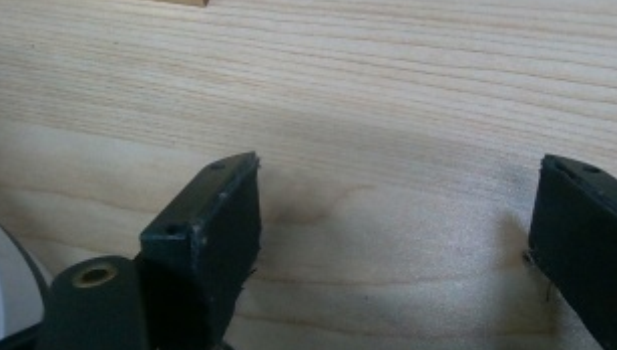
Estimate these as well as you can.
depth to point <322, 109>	12.5 cm
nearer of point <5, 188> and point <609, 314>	point <609, 314>
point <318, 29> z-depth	14.0 cm
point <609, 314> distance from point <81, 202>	11.9 cm
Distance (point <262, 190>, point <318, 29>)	5.9 cm
